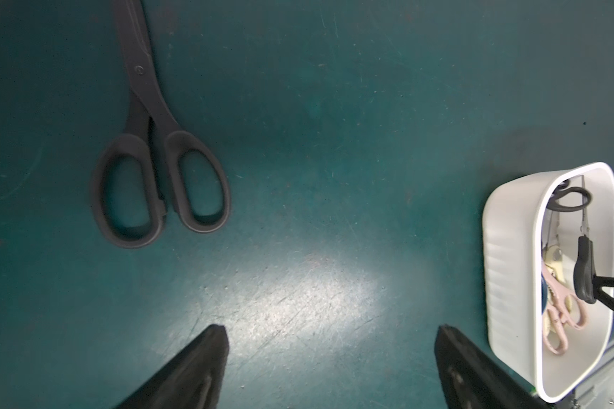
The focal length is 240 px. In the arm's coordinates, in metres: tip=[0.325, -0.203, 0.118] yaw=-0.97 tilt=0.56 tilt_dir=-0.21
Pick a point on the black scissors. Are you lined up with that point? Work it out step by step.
Black scissors: at (181, 142)
Going straight down, the gripper lands at: (277, 261)
Gap right in the picture: about -0.062 m
Gap up in the picture: about 0.083 m
Picture right, in the arm's axes = (cos(yaw), sin(yaw)) = (cos(-0.97), sin(-0.97)) = (0.565, -0.825)
Picture up, in the arm's axes = (-sin(yaw), cos(yaw)) = (0.825, 0.565)
Move = gap right * picture right + gap up * picture up = -0.062 * (0.565, -0.825) + 0.083 * (0.825, 0.565) = (0.033, 0.098) m
Target = tip + move = (0.325, -0.203) + (0.033, 0.098) = (0.358, -0.105) m
Length of the move = sqrt(0.033^2 + 0.098^2) = 0.103 m
Lined up (within 0.02 m)? 0.103 >= 0.02, so no
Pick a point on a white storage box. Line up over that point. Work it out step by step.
White storage box: at (516, 204)
Going straight down, the gripper lands at: (277, 261)
Gap right in the picture: about 0.238 m
Gap up in the picture: about 0.037 m
Picture right, in the arm's axes = (cos(yaw), sin(yaw)) = (cos(-0.97), sin(-0.97)) = (0.565, -0.825)
Picture up, in the arm's axes = (-sin(yaw), cos(yaw)) = (0.825, 0.565)
Move = gap right * picture right + gap up * picture up = 0.238 * (0.565, -0.825) + 0.037 * (0.825, 0.565) = (0.165, -0.175) m
Target = tip + move = (0.325, -0.203) + (0.165, -0.175) = (0.490, -0.378) m
Length of the move = sqrt(0.165^2 + (-0.175)^2) = 0.241 m
Lined up already (within 0.02 m)? 0.241 >= 0.02, so no
